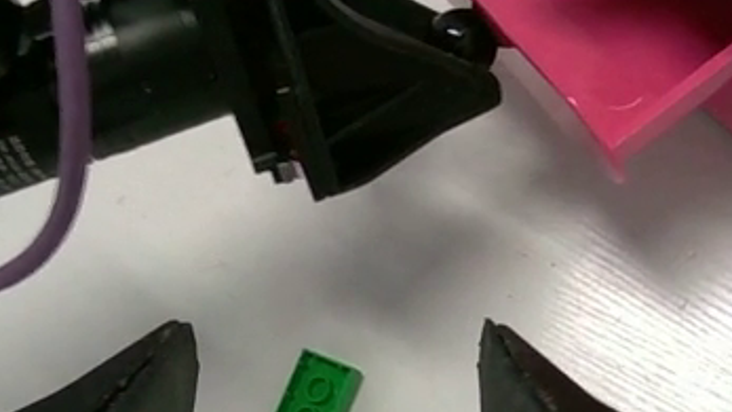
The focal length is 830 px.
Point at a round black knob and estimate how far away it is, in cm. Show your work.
Pixel: (463, 32)
Edges: (436, 19), (496, 49)
Span in the image = sqrt((496 - 436)^2 + (49 - 19)^2) = 67 px
Real span: about 2.7 cm
Depth = focal length * real span / span in the image = 830 * 2.7 / 67 = 33.4 cm
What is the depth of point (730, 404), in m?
0.333
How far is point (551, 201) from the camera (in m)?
0.399
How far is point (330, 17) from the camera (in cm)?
27.3
